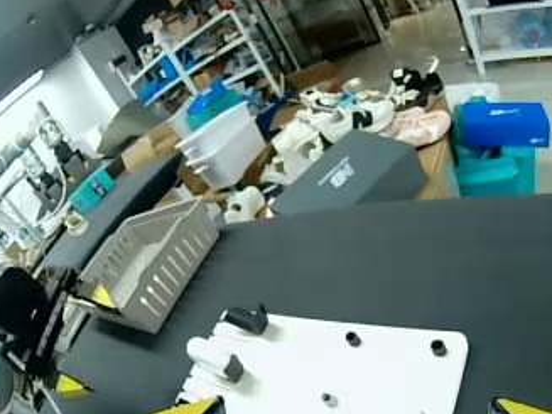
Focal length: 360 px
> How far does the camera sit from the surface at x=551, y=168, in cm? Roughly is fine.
roughly 133 cm
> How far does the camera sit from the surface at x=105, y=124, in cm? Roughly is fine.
roughly 463 cm
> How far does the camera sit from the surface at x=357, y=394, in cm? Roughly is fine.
roughly 25 cm
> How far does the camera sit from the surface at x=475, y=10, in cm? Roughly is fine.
roughly 223 cm
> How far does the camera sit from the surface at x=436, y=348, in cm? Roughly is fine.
roughly 24 cm
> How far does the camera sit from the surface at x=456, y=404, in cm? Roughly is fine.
roughly 21 cm
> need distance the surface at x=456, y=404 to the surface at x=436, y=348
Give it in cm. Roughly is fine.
roughly 5 cm
